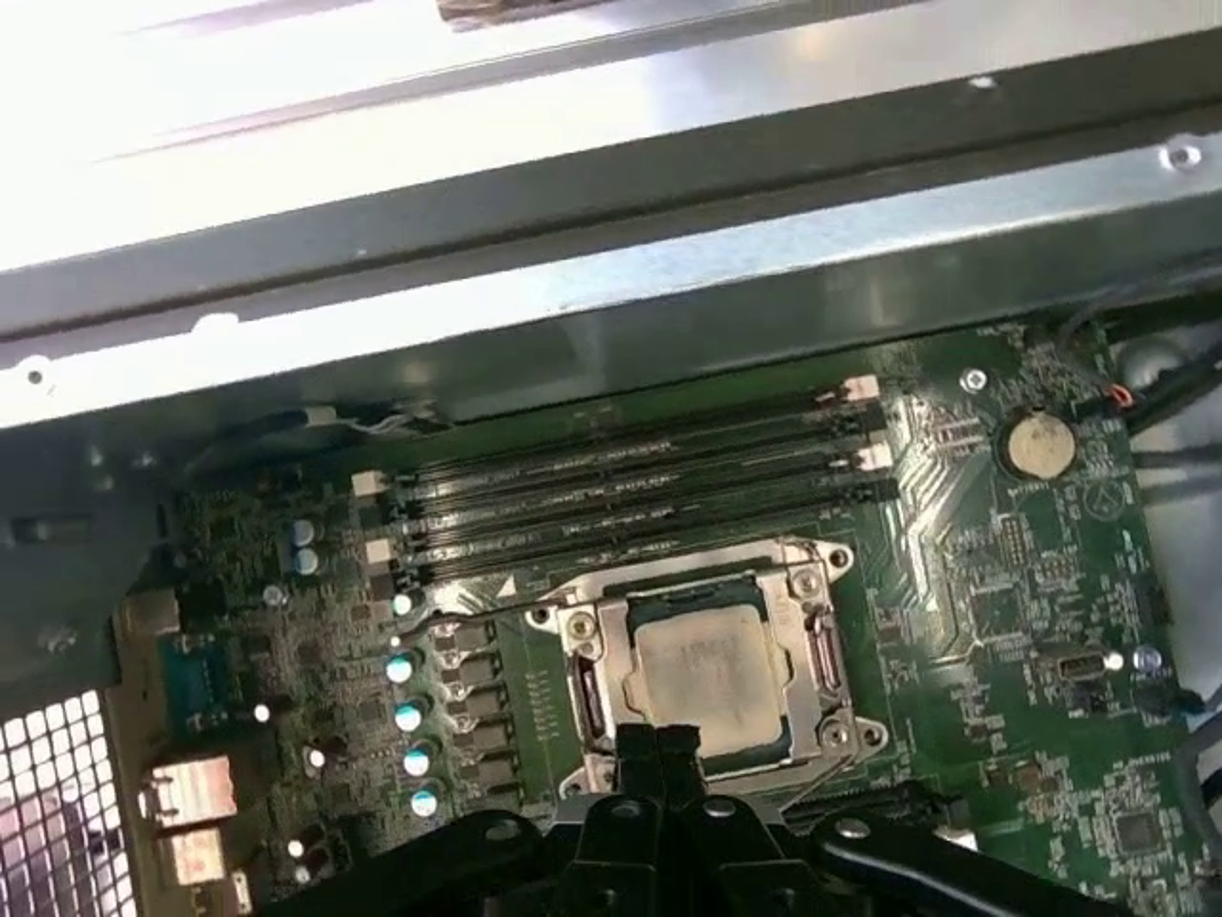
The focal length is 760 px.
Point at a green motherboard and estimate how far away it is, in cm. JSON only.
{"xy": [384, 631], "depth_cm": 23.8}
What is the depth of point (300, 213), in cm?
8.9
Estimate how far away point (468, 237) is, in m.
0.089
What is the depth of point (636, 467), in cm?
23.5
